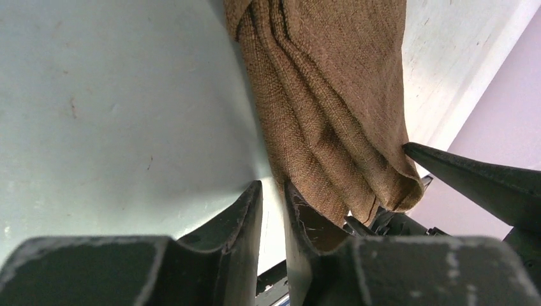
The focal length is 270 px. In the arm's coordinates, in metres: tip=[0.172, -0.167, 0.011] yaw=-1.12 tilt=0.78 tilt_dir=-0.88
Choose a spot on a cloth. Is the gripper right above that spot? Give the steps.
Cloth: at (321, 44)
Going straight down, the gripper lands at: (261, 181)
Gap right in the picture ≈ 0.016 m
Gap up in the picture ≈ 0.076 m
Picture right, in the arm's axes = (cos(yaw), sin(yaw)) = (cos(-1.12), sin(-1.12)) = (0.436, -0.900)
Picture up, in the arm's axes = (-sin(yaw), cos(yaw)) = (0.900, 0.436)
Move = gap right × picture right + gap up × picture up = 0.016 × (0.436, -0.900) + 0.076 × (0.900, 0.436) = (0.075, 0.019) m
New position = tip + move = (0.172, -0.167) + (0.075, 0.019) = (0.247, -0.148) m
Length of the move = √(0.075² + 0.019²) = 0.077 m
Lined up (within 0.02 m)? 0.077 ≥ 0.02, so no
